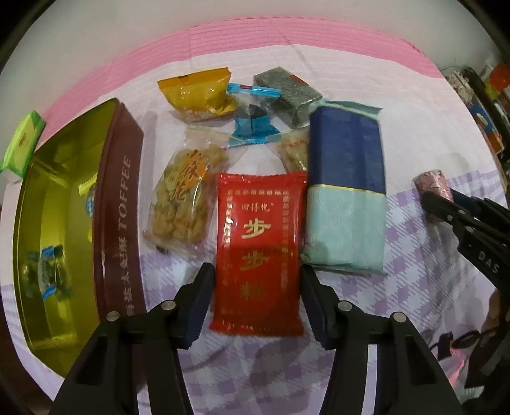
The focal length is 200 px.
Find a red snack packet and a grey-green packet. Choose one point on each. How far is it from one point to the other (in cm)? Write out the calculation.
Red snack packet: at (258, 255), depth: about 11.4 cm
Grey-green packet: at (287, 93), depth: about 12.9 cm
Gap in the image plane: about 12.1 cm
Depth gap = 12.9 - 11.4 = 1.5 cm
Distance = sqrt(gap in the image plane^2 + depth gap^2) = sqrt(12.1^2 + 1.5^2) = 12.2 cm
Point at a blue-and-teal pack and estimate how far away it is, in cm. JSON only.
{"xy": [346, 192], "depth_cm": 10.2}
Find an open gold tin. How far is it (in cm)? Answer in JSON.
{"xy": [118, 204], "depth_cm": 11.2}
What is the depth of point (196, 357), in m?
0.107
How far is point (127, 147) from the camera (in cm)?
12.5
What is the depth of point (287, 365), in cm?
10.3
